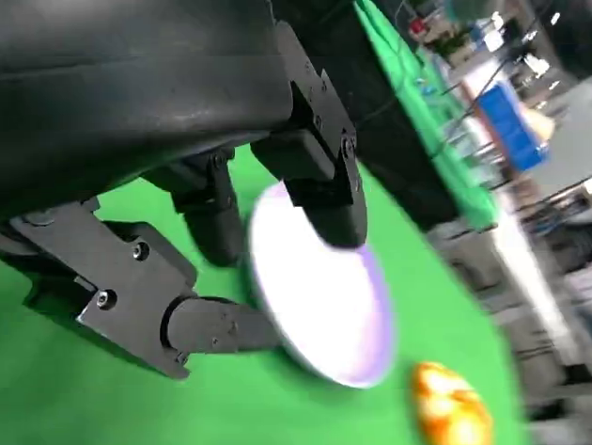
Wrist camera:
The spot at (420, 248) has a depth from the camera of six hundred sixty-four millimetres.
Measured point to point, the spot at (129, 404) and the spot at (468, 370) are five hundred twenty-seven millimetres apart.
The camera sees the spot at (129, 404) at a depth of one hundred eighty-five millimetres.
